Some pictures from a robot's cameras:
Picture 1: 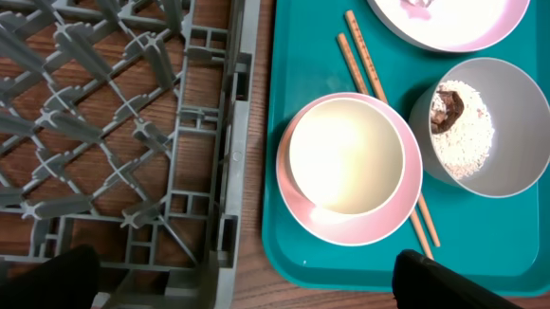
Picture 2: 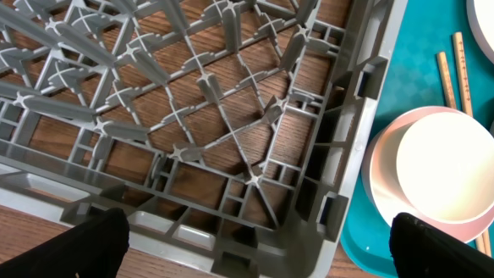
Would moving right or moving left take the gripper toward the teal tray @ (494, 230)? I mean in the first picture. right
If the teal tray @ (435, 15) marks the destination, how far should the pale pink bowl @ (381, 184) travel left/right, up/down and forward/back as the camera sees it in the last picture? 8.7 centimeters to the right; 16.6 centimeters up; 6.4 centimeters forward
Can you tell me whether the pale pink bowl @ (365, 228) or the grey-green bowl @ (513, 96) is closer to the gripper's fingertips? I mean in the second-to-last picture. the pale pink bowl
